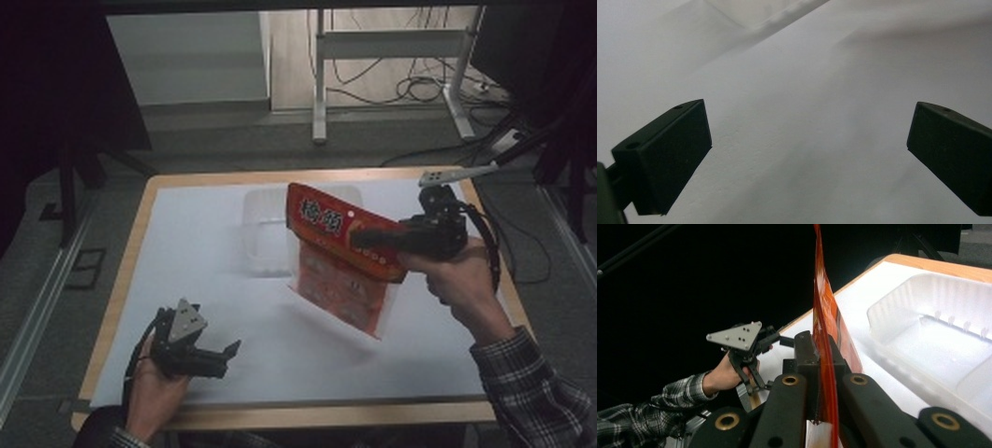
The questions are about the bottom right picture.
Does the camera see the spot at pixel column 655, row 310 from a shorter distance than the tray located at column 932, row 345? True or false? False.
Q: distance between the tray located at column 932, row 345 and the spot at pixel column 982, row 272, in mm? Digits only. 228
What's the depth of the spot at pixel column 981, row 306 in this frame, in mm? Digits only. 307
Where along the depth axis is the spot at pixel column 939, row 345, counting from the camera, in mm? Digits only. 349
The spot at pixel column 982, row 272 or the spot at pixel column 627, row 280, which one's closer? spot at pixel column 982, row 272
